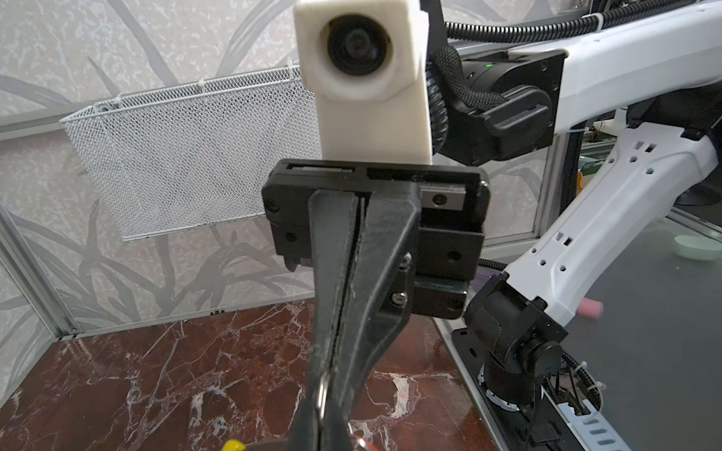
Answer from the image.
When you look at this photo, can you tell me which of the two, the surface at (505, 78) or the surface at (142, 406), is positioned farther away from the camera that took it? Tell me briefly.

The surface at (142, 406) is more distant.

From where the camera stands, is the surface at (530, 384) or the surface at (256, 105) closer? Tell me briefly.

The surface at (530, 384), by the look of it.

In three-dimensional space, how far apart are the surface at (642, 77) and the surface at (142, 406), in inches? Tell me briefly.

Approximately 25.9 inches.

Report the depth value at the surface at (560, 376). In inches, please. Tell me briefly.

18.0 inches.

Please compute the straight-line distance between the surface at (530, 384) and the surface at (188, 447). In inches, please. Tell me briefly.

Just about 16.7 inches.

